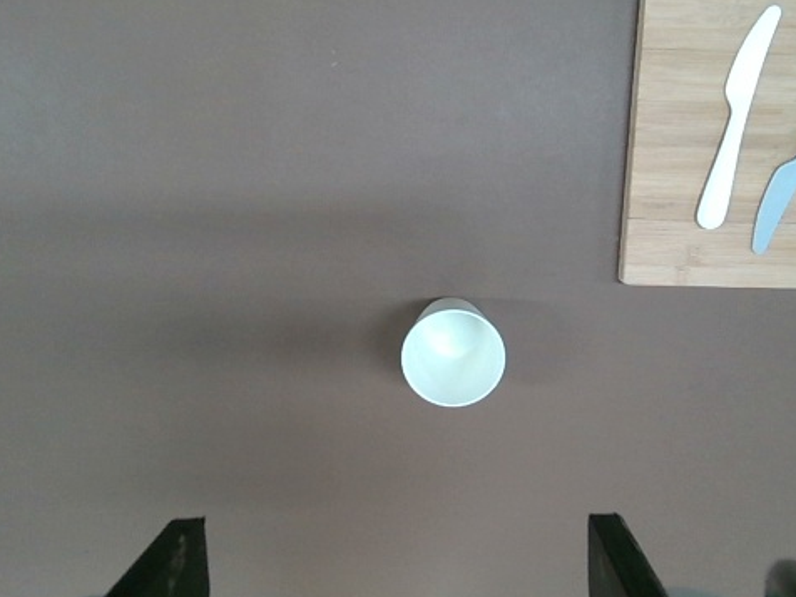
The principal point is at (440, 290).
Query: The camera defines the axes x right, y down, z forward. What's the position of the cup relative to it in m?
Result: (0.012, 0.058, 0.549)
